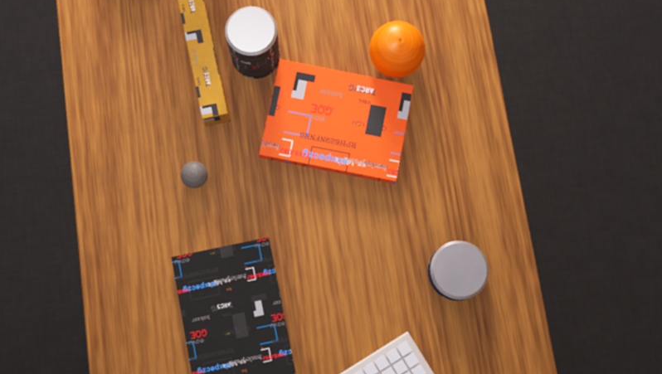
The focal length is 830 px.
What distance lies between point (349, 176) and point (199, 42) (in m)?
0.300

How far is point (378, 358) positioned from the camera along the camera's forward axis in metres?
1.180

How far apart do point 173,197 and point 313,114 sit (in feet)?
0.799

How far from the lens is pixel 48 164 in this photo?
1.992 meters

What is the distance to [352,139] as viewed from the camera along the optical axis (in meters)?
1.238

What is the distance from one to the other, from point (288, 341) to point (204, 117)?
347 millimetres

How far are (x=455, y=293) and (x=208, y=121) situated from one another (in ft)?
1.447

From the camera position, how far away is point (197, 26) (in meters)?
1.243

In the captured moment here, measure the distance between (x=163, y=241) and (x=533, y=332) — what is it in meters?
0.557

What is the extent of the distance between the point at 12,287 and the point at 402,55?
118.9 centimetres

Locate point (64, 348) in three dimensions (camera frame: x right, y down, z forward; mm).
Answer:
(-612, 371, 1908)

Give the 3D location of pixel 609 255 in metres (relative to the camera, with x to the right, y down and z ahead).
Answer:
(0.667, 0.165, 1.983)

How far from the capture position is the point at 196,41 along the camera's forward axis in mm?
1238

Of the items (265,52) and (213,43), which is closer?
(265,52)

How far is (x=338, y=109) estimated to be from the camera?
1.247 m

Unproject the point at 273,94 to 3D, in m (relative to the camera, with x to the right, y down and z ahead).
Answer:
(-0.087, -0.140, 1.249)

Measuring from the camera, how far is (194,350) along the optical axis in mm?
1182

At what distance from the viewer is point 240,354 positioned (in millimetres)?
1182

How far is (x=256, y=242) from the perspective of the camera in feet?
3.984
